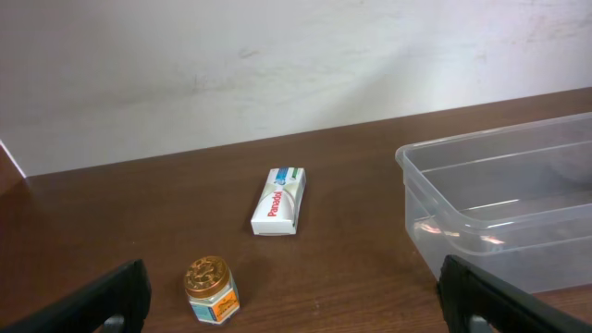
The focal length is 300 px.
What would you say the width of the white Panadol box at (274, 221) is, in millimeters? Looks like 50 millimeters.
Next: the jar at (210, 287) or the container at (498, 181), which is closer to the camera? The closer one is the jar.
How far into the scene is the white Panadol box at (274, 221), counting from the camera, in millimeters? I'd say 350 millimeters.
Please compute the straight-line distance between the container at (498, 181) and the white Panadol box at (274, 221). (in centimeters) Looks like 26.0 centimeters.
